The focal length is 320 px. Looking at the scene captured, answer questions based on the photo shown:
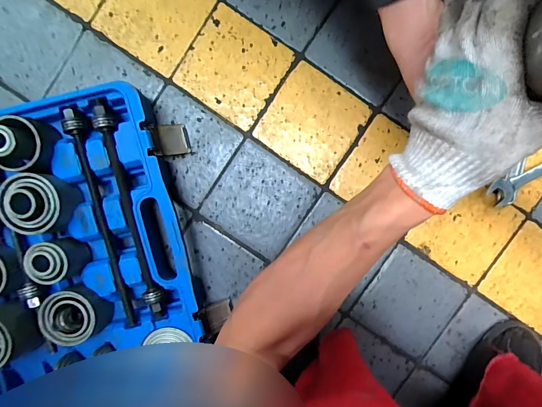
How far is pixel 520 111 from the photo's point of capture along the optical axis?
0.206 meters

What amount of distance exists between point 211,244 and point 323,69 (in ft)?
1.138

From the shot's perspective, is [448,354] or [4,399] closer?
[4,399]

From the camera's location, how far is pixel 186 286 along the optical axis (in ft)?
1.662

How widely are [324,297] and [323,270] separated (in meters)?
0.026

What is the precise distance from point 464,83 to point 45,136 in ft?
1.871

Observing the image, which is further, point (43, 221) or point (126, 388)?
point (43, 221)

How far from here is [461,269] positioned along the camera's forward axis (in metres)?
0.521

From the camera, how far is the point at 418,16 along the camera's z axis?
33.2 cm

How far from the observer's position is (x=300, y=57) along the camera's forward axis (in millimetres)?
535

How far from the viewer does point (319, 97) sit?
21.03 inches

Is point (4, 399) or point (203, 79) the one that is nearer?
point (4, 399)

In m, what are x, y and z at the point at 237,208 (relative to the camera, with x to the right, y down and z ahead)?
(-0.055, 0.010, 0.556)

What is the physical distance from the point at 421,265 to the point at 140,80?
1.828 ft

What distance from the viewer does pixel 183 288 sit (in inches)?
20.00

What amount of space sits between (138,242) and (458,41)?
48.2 cm

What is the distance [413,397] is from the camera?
1.762ft

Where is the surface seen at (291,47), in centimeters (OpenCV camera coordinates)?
(3.6, -25.1, 53.3)

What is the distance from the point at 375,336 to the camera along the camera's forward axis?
53.5 cm

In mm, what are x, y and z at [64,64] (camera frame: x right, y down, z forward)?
(-330, -222, 563)

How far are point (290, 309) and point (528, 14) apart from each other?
27.4 centimetres
